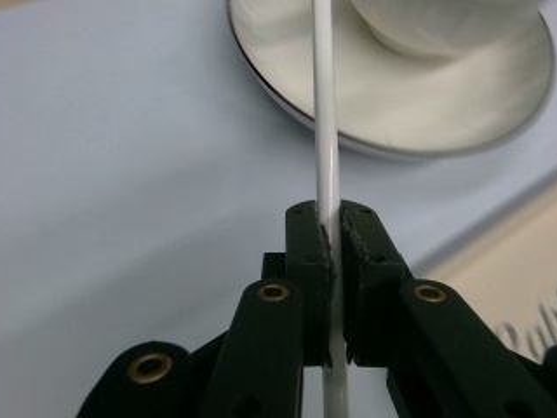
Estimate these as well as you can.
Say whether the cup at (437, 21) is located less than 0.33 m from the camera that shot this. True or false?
true
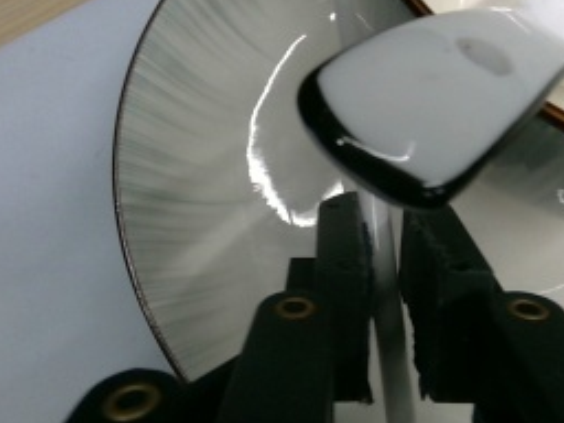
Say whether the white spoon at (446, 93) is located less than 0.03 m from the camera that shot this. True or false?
false
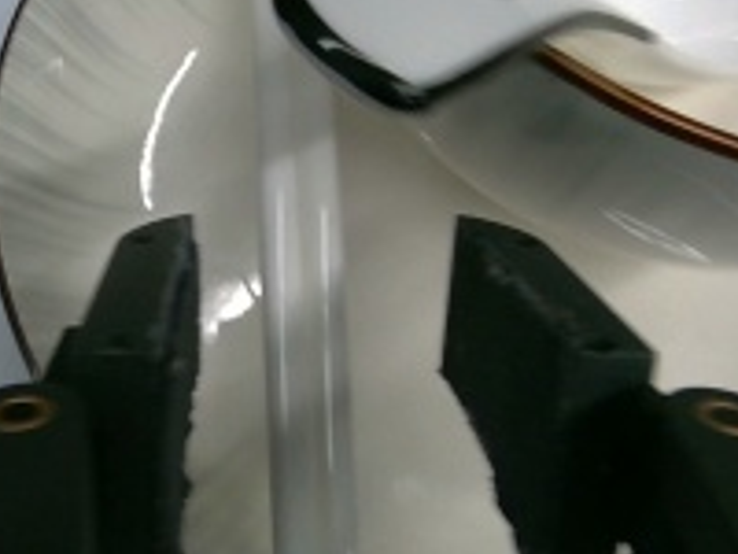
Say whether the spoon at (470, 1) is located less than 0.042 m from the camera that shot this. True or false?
false
